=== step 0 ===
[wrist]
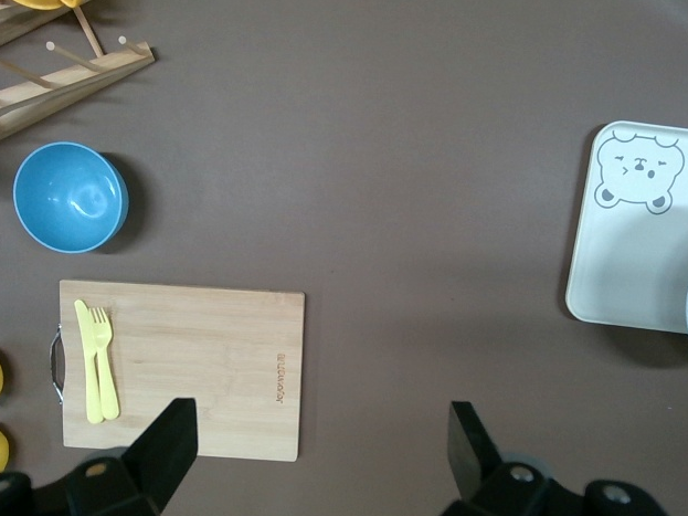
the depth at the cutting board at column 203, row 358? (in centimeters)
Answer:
58.4
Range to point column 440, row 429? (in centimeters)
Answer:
59.9
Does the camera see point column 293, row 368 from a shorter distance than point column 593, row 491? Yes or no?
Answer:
no
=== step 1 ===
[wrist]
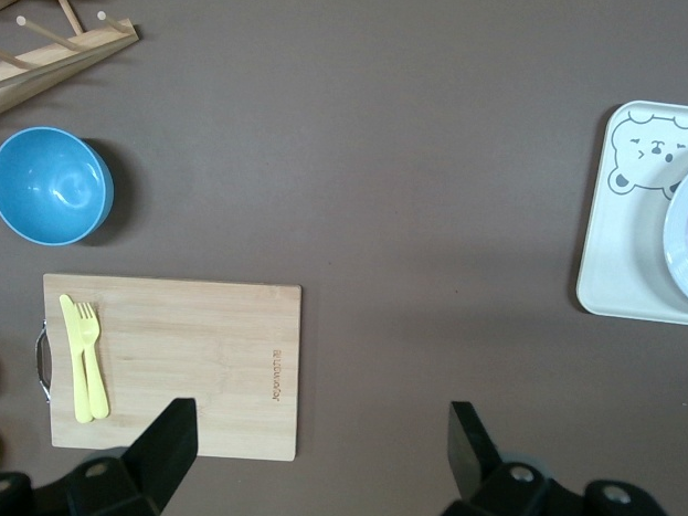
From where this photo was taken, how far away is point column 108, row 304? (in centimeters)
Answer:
55.3
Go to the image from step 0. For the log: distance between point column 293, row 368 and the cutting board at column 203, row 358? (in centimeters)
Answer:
12.3
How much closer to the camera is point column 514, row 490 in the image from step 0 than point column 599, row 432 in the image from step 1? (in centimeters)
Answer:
47.1
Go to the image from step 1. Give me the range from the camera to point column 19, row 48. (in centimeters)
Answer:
53.4
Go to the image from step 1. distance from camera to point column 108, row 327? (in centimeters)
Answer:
55.6
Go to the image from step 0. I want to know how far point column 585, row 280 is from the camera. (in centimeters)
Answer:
57.2
